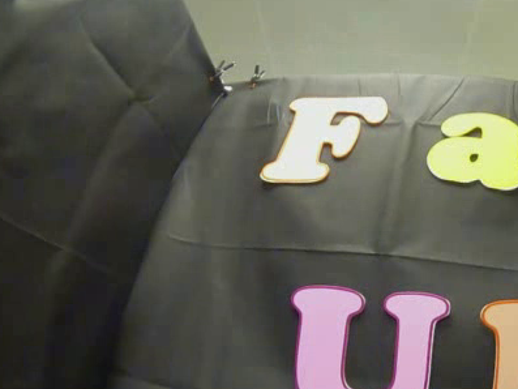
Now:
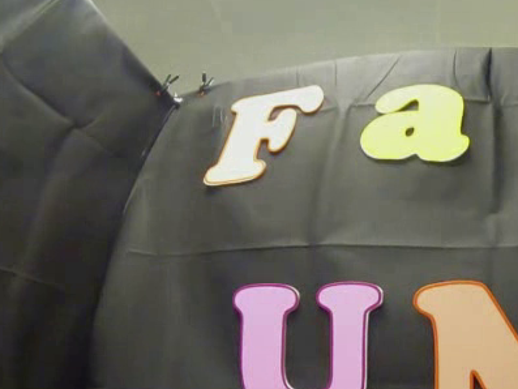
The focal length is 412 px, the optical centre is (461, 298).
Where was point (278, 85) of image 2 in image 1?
[339, 90]
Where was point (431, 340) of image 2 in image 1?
[492, 350]
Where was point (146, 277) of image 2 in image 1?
[189, 265]
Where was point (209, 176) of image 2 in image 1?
[267, 172]
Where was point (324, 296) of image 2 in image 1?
[391, 304]
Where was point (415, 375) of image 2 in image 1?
[472, 381]
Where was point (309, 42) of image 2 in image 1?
[341, 46]
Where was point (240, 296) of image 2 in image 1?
[300, 296]
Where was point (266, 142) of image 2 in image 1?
[330, 147]
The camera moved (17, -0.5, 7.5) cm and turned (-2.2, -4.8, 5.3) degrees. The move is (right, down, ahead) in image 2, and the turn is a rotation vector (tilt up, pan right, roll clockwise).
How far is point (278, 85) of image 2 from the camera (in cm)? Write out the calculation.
In image 1: (339, 90)
Lens distortion: too large to triangulate
Depth ≈ 86.2 cm
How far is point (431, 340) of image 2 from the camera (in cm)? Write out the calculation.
In image 1: (492, 350)
Lens distortion: too large to triangulate
Depth ≈ 66.3 cm
